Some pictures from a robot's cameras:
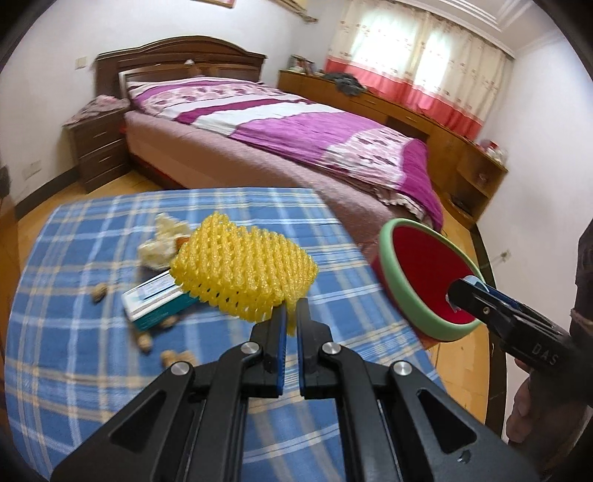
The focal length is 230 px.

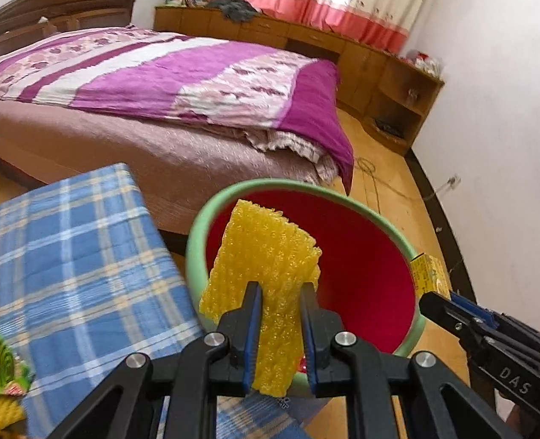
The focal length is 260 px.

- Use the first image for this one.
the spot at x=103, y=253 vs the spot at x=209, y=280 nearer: the spot at x=209, y=280
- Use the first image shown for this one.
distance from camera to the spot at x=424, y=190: 67.6 cm
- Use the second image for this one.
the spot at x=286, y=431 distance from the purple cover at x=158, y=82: 83.8 cm
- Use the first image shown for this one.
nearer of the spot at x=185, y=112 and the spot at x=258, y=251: the spot at x=258, y=251
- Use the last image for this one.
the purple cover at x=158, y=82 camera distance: 65.6 cm
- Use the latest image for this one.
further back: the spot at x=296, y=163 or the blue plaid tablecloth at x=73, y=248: the spot at x=296, y=163
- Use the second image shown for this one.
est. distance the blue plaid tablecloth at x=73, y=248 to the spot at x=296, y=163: 48.5 cm
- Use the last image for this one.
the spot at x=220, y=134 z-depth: 61.0 cm
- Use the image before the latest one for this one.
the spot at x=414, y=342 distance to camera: 25.0 cm
